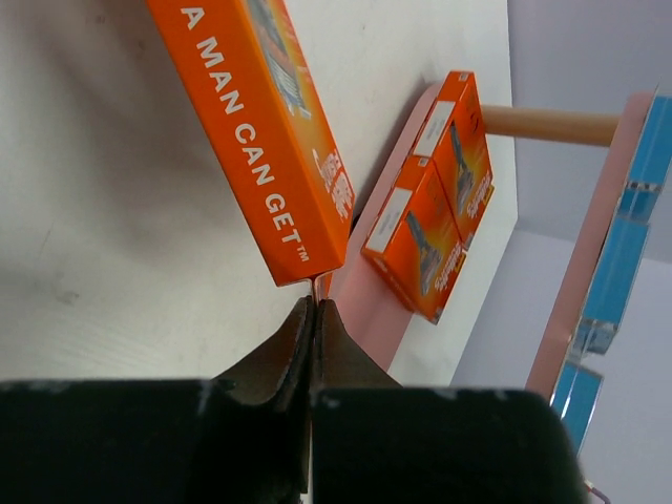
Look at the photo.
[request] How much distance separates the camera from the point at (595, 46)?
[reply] ~55.6 centimetres.
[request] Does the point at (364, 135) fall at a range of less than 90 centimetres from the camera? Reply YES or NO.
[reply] YES.
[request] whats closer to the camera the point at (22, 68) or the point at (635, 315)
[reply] The point at (22, 68).
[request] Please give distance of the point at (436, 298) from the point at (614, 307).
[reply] ~21.6 centimetres.
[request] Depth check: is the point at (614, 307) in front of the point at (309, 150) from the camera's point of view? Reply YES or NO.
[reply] NO.
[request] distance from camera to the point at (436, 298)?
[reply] ~46.7 centimetres.
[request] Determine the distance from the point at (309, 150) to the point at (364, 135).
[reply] ~24.7 centimetres.
